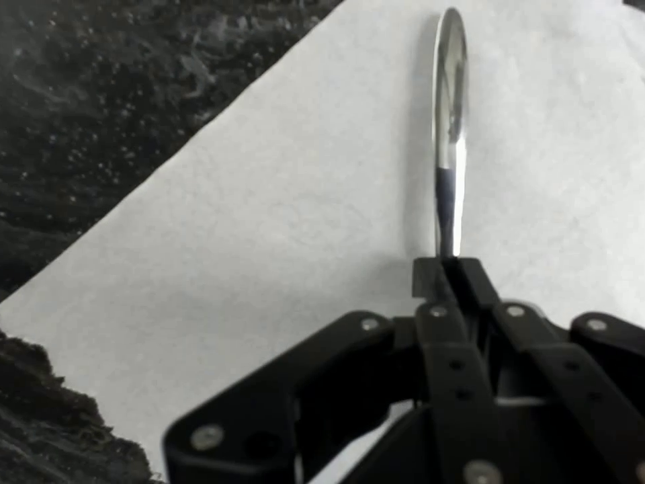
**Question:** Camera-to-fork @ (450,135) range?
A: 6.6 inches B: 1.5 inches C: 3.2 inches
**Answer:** A: 6.6 inches

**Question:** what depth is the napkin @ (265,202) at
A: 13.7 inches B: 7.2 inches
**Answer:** B: 7.2 inches

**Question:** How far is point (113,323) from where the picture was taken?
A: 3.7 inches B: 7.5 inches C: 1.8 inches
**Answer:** B: 7.5 inches

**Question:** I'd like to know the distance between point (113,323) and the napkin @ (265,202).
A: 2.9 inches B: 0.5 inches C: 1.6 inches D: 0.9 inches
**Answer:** A: 2.9 inches

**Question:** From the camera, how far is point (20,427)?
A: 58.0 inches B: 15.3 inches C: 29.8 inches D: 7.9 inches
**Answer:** D: 7.9 inches

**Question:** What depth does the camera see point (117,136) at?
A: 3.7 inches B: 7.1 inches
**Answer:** B: 7.1 inches

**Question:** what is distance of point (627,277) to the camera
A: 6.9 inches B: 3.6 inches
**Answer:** A: 6.9 inches

